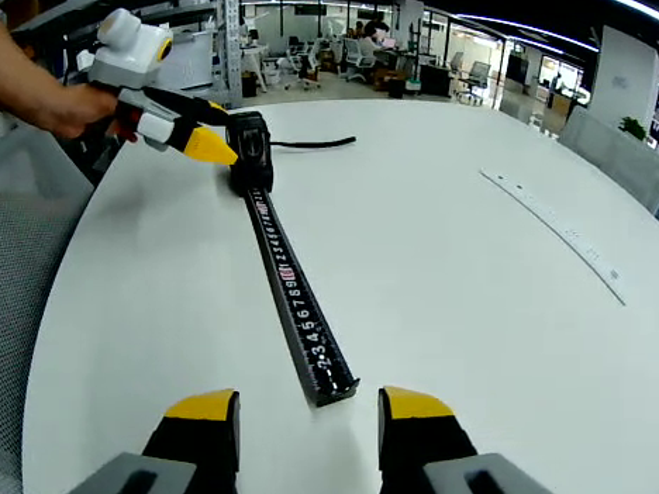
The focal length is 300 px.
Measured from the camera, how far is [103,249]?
243 mm

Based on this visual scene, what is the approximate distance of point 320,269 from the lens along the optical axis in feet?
0.791

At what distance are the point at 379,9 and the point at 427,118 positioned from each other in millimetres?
6286

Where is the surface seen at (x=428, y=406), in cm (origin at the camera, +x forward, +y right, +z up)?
(8.4, 3.3, -5.2)

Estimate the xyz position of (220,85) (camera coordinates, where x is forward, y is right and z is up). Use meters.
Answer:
(1.066, -0.452, 0.689)

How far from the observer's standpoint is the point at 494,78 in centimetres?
465.6

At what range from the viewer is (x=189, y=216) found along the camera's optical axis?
29.1 cm

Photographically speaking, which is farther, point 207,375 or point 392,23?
point 392,23

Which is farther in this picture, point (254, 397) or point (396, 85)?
point (396, 85)

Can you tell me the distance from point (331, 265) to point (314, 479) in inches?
6.44

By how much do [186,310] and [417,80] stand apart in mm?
5015

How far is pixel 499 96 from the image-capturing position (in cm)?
442.5

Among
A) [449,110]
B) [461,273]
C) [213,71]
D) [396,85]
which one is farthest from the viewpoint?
[396,85]

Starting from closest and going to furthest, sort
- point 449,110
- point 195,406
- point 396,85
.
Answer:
1. point 195,406
2. point 449,110
3. point 396,85

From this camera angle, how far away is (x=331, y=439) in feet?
0.459

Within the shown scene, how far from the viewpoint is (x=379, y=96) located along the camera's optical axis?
384.4 cm

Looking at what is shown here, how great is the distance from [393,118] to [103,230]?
57.7 centimetres

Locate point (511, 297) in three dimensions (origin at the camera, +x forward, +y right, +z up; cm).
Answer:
(22.5, 16.1, -4.4)

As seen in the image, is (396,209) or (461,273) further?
(396,209)

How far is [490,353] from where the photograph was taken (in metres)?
0.184

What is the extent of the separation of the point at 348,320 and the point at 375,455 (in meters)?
0.096

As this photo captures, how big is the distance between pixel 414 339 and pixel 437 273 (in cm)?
7.3

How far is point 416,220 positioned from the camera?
302mm
